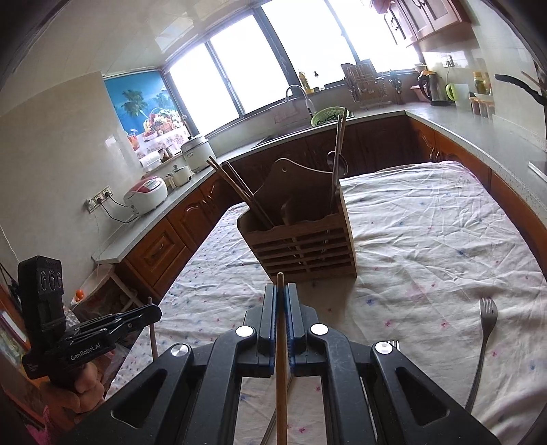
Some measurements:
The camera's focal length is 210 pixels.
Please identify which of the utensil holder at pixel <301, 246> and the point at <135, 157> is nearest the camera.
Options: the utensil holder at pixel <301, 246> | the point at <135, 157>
the utensil holder at pixel <301, 246>
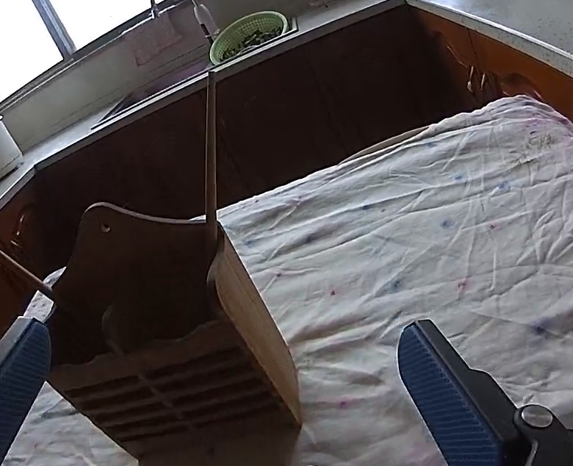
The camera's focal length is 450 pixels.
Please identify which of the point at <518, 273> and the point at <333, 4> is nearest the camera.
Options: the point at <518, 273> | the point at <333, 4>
the point at <518, 273>
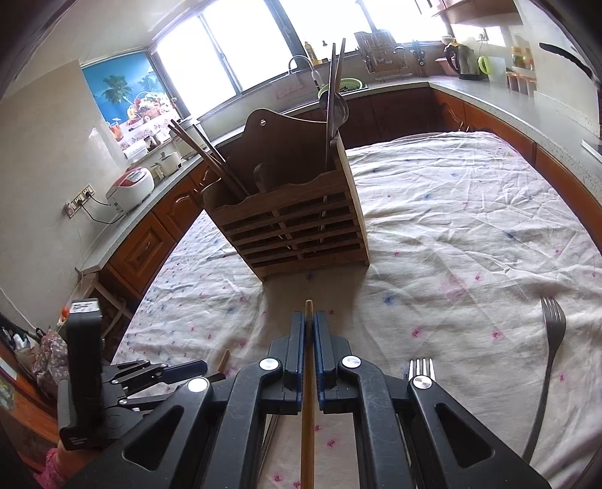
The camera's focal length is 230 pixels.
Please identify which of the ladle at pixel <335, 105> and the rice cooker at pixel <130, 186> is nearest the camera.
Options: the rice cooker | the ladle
the ladle
